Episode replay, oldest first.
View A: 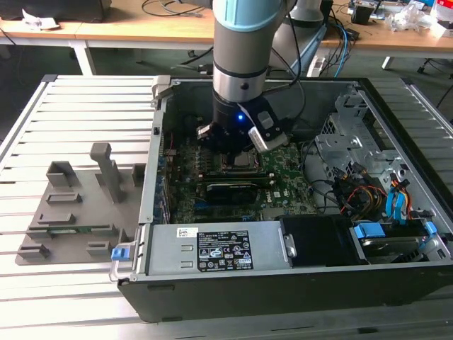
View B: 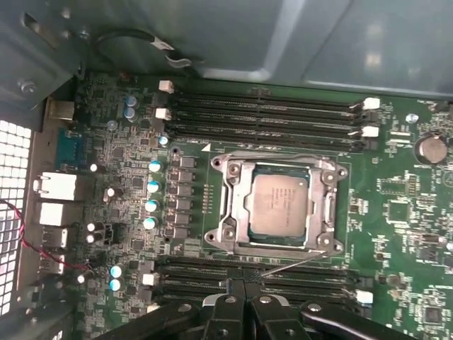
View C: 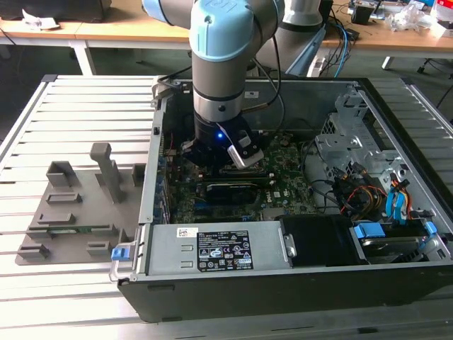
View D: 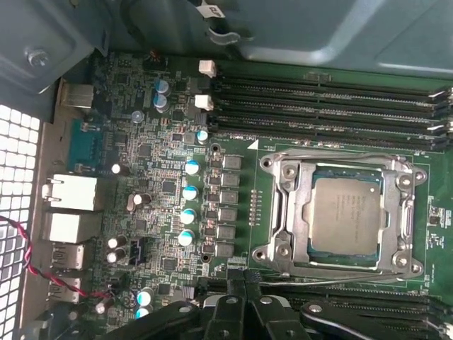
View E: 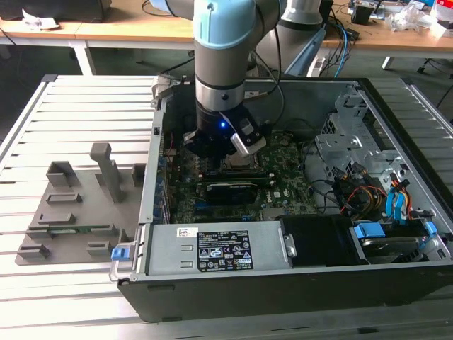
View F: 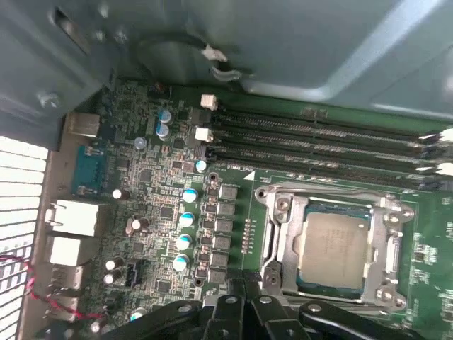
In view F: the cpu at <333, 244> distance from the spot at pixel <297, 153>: 0.060 m
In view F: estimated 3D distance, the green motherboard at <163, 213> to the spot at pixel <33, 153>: 0.079 m
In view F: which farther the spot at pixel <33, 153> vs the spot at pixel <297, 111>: the spot at pixel <297, 111>
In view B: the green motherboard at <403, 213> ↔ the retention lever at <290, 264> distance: 0.096 m
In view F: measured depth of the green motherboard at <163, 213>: 0.180 m
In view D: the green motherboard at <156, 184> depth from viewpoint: 0.174 m
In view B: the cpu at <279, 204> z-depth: 0.205 m
